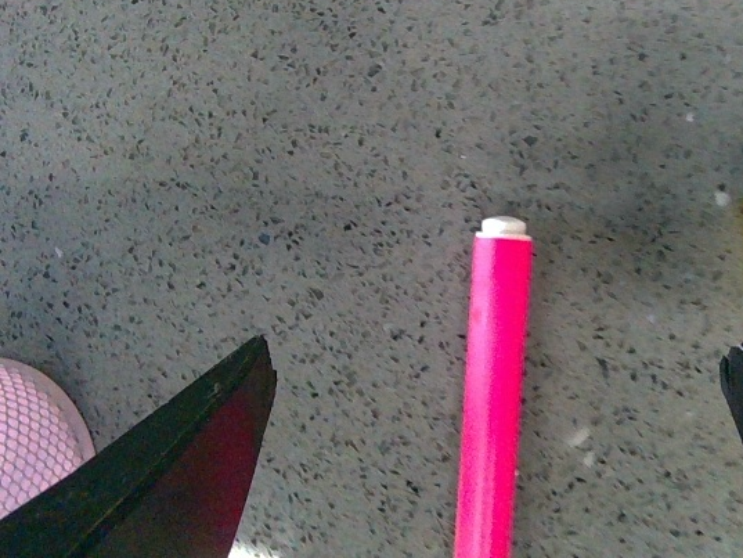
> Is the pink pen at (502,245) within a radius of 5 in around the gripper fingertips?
Yes
